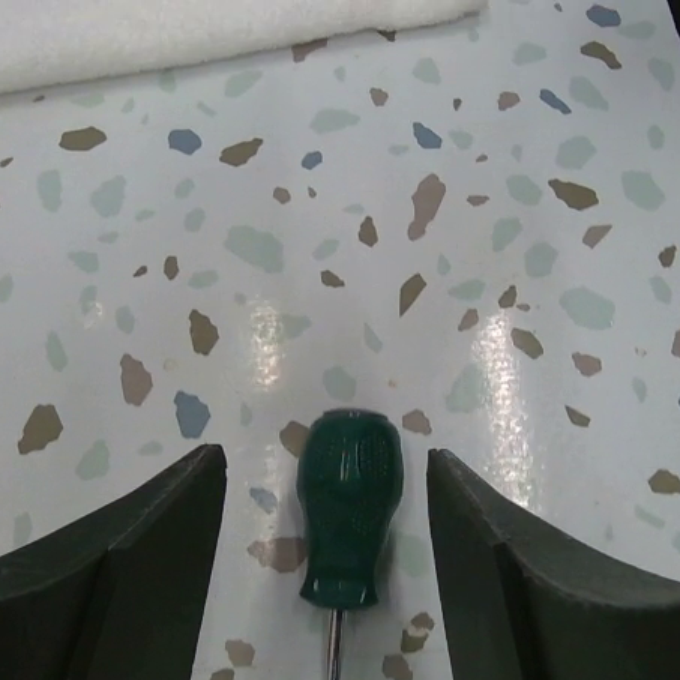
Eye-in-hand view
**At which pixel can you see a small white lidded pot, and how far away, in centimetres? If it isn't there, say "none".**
none

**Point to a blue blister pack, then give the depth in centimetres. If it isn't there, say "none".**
none

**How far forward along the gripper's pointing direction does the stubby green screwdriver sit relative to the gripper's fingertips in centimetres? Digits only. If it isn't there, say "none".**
0.8

